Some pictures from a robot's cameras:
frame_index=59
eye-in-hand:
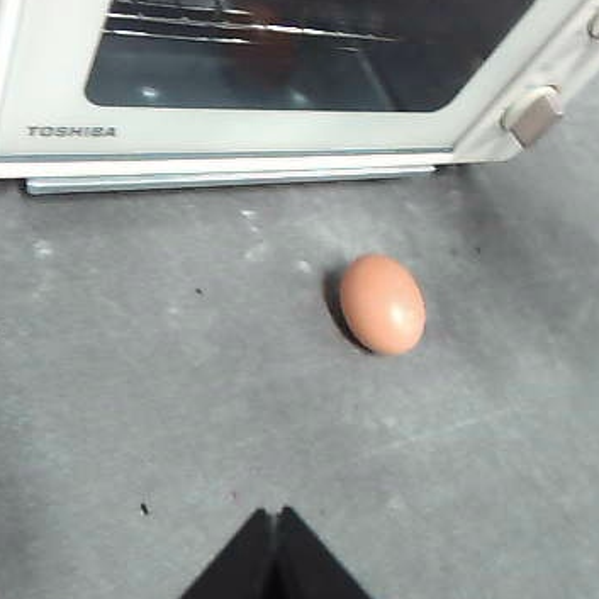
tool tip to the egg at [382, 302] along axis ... 11.5 in
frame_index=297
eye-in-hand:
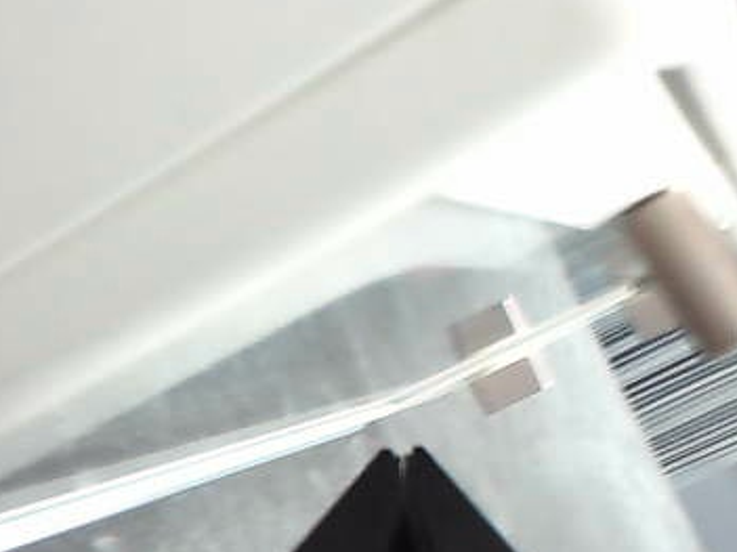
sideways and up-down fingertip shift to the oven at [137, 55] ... left 1.0 in; up 2.2 in
